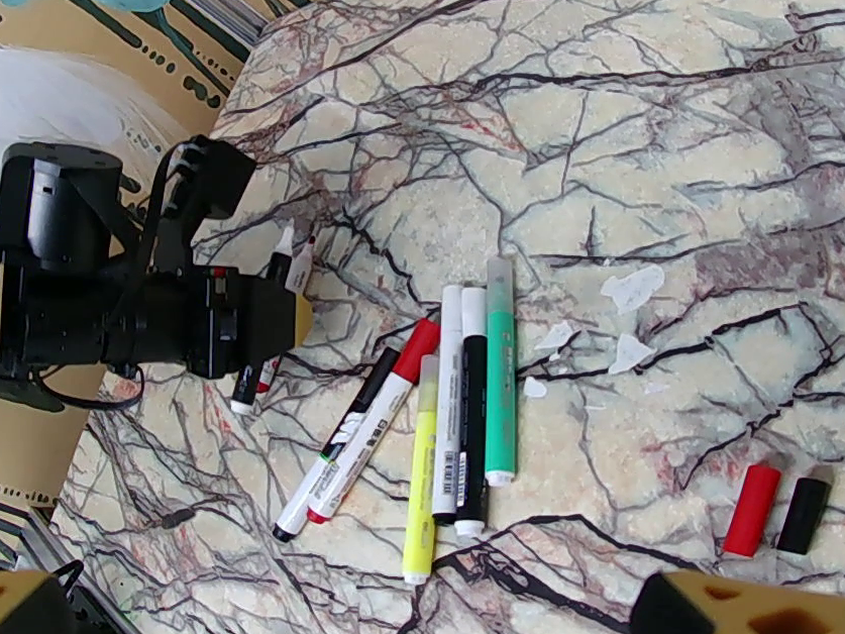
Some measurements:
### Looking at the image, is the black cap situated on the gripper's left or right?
Right.

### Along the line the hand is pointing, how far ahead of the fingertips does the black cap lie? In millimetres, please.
About 74 mm.

